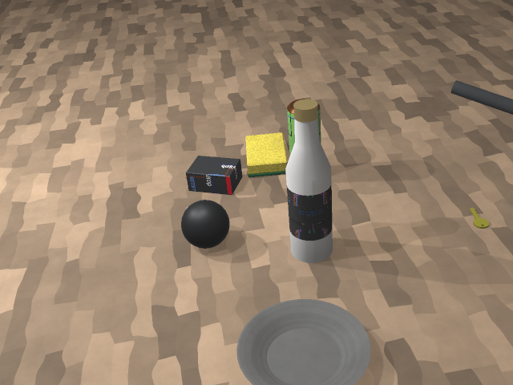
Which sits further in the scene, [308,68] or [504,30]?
[504,30]

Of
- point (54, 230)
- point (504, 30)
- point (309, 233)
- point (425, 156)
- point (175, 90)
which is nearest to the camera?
point (309, 233)

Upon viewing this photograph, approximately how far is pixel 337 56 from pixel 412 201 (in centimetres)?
63.1

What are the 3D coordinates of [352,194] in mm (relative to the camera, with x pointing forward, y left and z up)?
(983, -156, -3)

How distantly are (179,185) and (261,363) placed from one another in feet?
1.411

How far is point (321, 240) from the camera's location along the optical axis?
0.832m

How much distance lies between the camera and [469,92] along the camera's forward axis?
3.129ft

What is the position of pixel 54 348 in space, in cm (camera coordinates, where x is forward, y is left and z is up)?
(75.8, 25.3, -19.5)

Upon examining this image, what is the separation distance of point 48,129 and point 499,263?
0.922m

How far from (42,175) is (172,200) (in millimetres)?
280

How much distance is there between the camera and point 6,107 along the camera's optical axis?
54.61 inches

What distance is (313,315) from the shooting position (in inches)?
29.56

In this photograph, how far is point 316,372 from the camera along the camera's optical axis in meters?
0.688

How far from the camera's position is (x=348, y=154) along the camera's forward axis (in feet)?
3.572

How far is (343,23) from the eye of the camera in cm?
167.1

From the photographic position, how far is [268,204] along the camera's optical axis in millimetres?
980

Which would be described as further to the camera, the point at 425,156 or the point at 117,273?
the point at 425,156

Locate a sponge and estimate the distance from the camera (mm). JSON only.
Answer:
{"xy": [266, 155], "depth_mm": 1059}

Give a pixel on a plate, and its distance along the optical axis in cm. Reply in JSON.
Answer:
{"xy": [304, 345], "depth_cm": 72.3}
